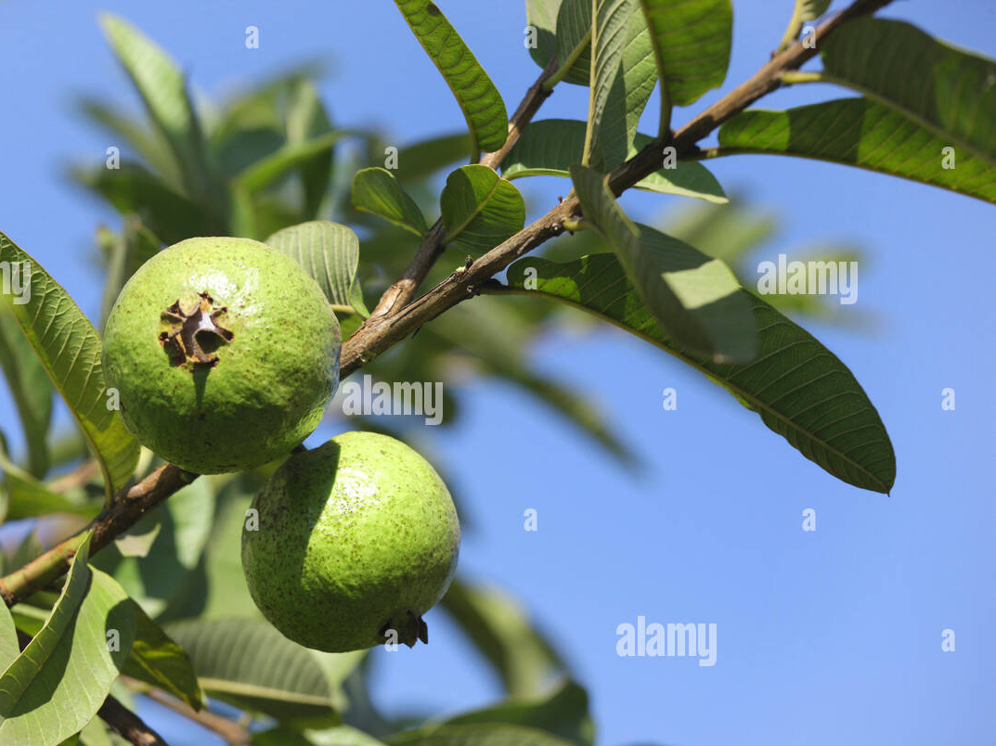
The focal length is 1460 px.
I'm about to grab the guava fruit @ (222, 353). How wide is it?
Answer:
2.6 inches
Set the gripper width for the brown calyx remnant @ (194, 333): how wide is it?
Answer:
0.8 inches
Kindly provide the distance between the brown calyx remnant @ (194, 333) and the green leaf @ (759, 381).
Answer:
6.4 inches
